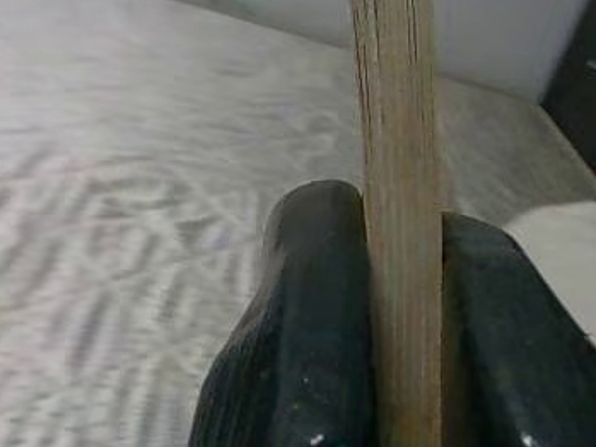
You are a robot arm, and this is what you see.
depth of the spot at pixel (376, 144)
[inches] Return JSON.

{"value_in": 2.7}

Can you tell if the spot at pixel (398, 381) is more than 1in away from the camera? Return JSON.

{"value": true}

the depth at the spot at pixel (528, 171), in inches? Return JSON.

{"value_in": 46.0}

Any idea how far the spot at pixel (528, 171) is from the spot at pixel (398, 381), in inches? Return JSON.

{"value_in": 46.1}

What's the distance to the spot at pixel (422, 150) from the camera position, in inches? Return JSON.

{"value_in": 2.7}

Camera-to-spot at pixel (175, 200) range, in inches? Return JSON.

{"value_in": 31.8}

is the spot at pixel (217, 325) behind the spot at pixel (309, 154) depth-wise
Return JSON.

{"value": false}

